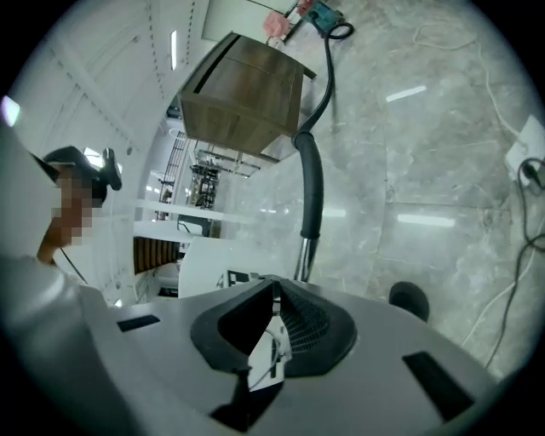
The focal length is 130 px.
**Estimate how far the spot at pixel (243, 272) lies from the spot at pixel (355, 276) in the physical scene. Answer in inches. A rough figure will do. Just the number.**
15

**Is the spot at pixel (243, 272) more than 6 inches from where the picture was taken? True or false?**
True

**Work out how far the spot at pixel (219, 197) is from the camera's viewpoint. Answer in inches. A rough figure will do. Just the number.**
148

